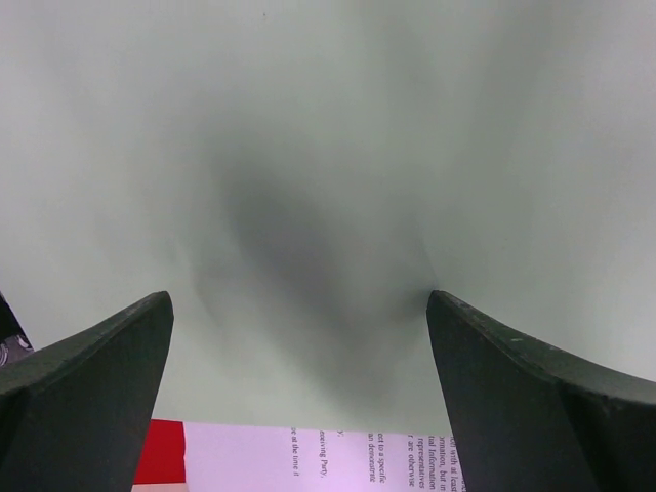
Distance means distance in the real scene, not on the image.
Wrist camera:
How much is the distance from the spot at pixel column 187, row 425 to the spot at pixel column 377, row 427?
Approximately 8.8 cm.

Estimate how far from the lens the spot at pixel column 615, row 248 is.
It's 14.1 cm away.

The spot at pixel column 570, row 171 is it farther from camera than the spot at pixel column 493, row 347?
Yes

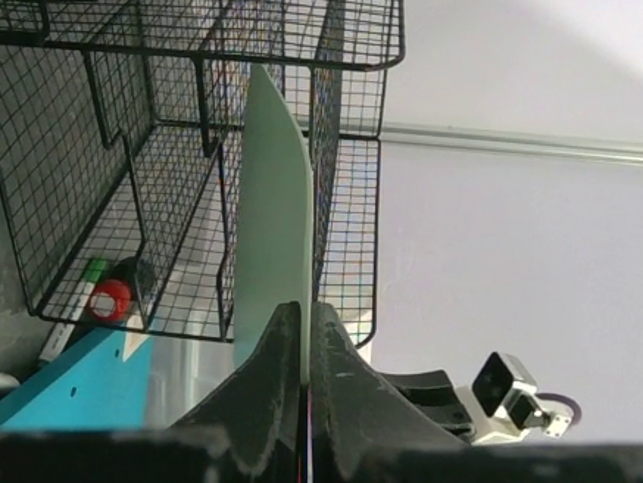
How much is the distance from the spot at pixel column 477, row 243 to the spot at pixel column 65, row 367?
Approximately 71.6 cm.

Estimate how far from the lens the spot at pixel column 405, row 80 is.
It's 95.4 cm away.

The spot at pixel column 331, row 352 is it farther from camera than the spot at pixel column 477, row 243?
No

